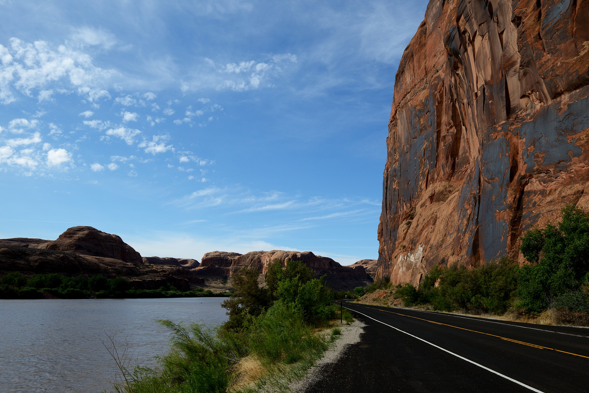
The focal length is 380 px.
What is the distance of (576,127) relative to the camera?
94.8ft

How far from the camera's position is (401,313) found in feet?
110

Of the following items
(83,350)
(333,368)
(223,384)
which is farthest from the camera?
(83,350)

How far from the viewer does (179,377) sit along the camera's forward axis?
489 inches

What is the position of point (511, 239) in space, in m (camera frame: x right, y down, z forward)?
(19.37, 3.81, 33.57)

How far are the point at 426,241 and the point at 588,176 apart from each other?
30.2m

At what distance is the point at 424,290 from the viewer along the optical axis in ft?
150

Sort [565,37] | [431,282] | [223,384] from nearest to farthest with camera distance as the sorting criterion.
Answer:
[223,384] → [565,37] → [431,282]

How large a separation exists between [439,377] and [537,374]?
200cm

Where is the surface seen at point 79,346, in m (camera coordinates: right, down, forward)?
(-11.84, 8.28, 21.41)

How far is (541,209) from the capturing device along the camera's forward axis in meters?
30.9

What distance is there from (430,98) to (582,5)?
1330 inches

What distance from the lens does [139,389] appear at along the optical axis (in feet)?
22.8

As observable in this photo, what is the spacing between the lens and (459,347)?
11898mm

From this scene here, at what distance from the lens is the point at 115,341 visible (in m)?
22.3

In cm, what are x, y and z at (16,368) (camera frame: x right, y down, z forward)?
(-1138, 707, 1598)

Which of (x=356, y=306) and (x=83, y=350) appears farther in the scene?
(x=356, y=306)

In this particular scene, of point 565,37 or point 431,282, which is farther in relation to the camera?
point 431,282

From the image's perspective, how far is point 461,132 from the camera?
55.5m

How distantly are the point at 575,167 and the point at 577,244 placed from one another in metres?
11.5

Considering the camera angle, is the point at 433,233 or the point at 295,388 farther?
the point at 433,233

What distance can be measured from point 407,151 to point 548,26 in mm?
40650

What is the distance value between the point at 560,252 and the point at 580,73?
1608 cm
